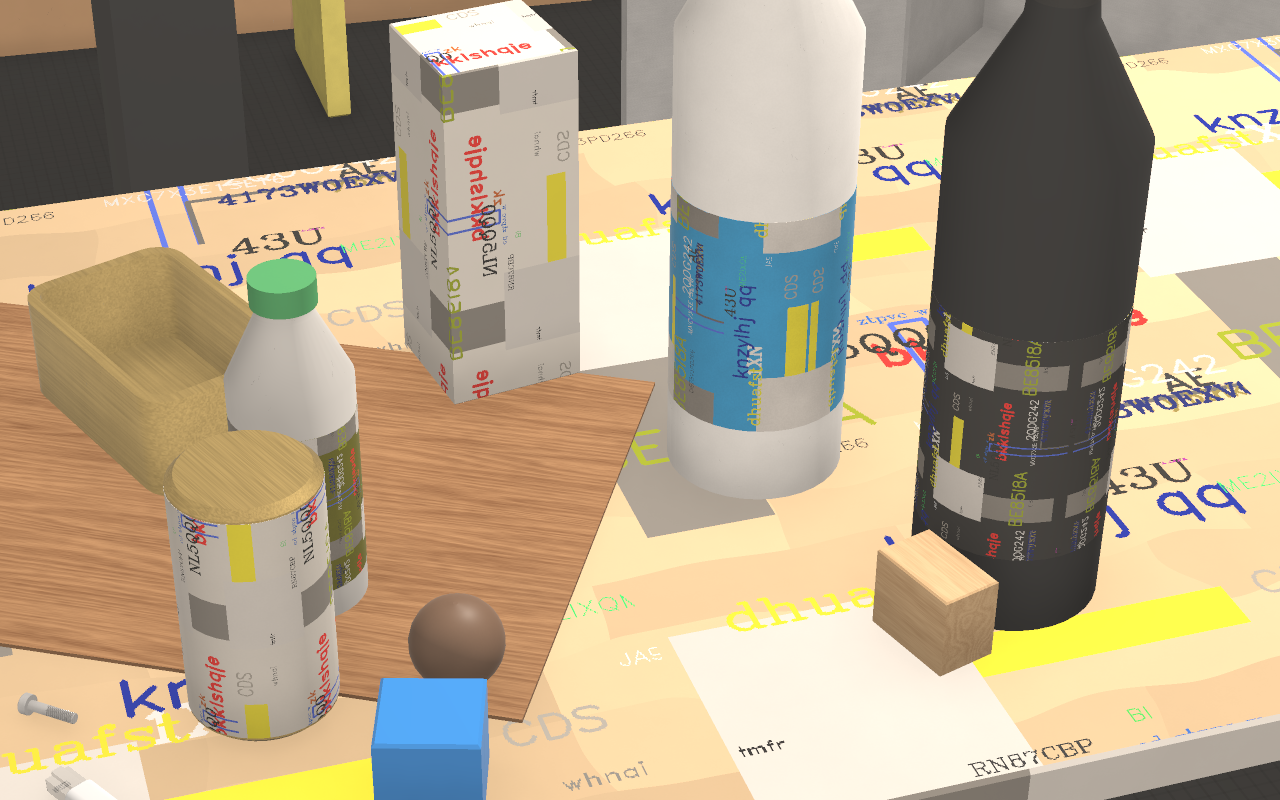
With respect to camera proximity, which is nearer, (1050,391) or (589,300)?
(1050,391)

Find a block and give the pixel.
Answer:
(935, 602)

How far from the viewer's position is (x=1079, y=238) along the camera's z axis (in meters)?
1.029

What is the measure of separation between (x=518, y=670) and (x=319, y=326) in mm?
177

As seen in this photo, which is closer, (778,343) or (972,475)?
(972,475)

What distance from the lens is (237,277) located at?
4.609 feet

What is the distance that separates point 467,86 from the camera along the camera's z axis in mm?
1199

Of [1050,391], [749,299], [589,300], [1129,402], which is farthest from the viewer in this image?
[589,300]

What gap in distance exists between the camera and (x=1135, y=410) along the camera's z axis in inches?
51.02

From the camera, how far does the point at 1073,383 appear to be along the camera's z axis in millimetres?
1069

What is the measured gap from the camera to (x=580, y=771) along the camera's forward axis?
3.462 ft

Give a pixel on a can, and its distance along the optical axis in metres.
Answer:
(253,583), 1.017 metres

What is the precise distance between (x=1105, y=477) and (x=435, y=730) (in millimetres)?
328

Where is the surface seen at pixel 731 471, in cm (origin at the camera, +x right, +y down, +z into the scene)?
(4.5, 3.5, 121.9)

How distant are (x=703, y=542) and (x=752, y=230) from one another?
0.513 feet

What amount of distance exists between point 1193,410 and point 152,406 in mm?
533

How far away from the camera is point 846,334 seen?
3.978 feet

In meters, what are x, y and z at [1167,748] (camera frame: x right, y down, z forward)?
(0.229, 0.151, 1.077)

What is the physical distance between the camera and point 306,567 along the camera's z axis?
102.8 centimetres
